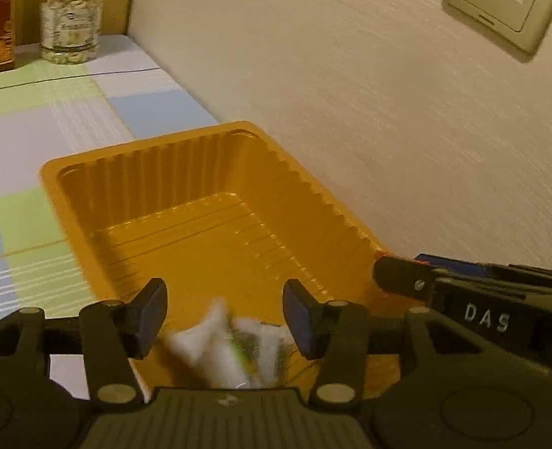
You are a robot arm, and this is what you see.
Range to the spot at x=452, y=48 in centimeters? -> 24.3
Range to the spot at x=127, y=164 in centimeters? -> 27.9
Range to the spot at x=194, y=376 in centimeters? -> 20.7
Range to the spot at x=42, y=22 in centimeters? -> 40.9
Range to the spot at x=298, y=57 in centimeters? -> 35.2
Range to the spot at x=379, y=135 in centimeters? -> 31.8
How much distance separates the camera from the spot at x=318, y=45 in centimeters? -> 33.0
